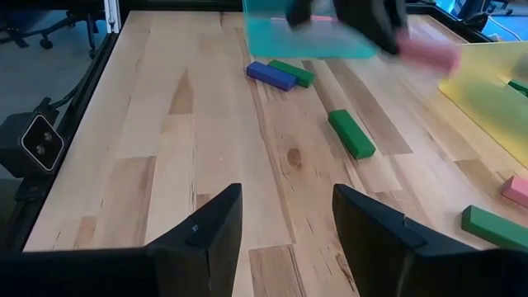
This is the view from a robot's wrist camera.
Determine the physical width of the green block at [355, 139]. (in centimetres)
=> 2.9
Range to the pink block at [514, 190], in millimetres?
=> 287
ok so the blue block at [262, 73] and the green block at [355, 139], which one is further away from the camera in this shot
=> blue block
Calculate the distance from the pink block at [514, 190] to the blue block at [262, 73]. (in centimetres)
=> 33.8
